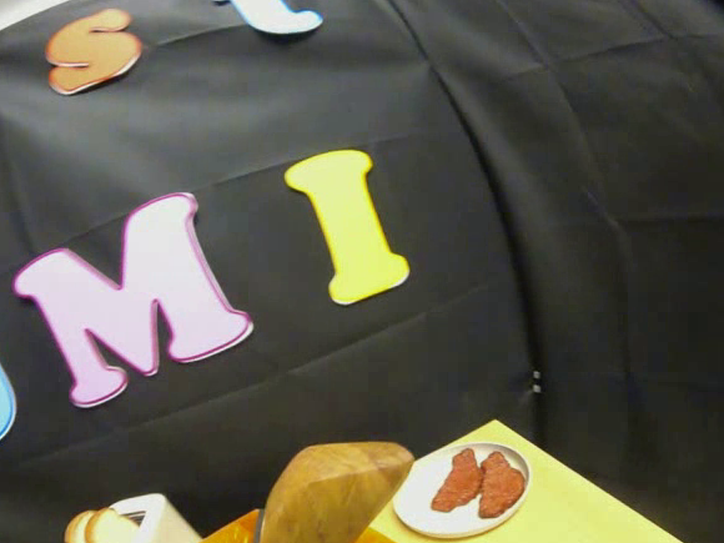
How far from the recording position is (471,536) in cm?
41.1

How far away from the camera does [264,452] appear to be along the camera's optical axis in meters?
0.67

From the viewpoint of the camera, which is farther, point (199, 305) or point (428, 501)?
point (199, 305)

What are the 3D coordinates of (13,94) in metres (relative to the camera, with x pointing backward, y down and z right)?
(-0.534, -0.500, -0.708)

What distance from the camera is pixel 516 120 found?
78.4 cm

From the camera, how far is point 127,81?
64.7 cm

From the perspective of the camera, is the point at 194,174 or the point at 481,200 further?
the point at 481,200

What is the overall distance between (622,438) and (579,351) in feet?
0.89

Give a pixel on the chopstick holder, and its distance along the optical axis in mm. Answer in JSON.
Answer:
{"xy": [129, 541], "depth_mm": 342}

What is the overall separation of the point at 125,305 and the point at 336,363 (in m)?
0.41

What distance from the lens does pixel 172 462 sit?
1.959ft

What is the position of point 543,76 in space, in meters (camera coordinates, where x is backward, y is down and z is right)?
(-0.676, -0.471, 0.395)

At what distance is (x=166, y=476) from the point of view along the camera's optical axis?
23.12 inches

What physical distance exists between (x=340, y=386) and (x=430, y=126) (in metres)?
0.70

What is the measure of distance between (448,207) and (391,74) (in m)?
0.40

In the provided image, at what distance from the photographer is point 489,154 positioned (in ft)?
2.84

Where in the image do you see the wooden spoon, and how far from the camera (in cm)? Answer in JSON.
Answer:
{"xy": [326, 509], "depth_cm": 7.4}

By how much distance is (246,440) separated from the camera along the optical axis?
66.0cm

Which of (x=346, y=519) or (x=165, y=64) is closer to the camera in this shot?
(x=346, y=519)
